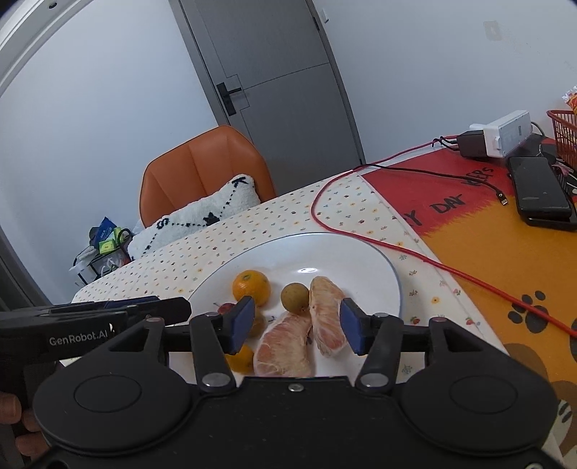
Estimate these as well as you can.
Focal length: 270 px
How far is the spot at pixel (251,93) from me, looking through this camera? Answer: Its depth is about 1555 millimetres.
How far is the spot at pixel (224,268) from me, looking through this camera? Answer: Its depth is about 289 millimetres.
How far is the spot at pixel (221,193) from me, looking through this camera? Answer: Its depth is about 834 millimetres.
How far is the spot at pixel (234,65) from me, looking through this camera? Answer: Its depth is about 1443 millimetres.
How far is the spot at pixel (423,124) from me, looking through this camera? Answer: Its depth is about 948 millimetres.
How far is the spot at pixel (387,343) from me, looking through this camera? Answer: Its depth is about 74 millimetres.
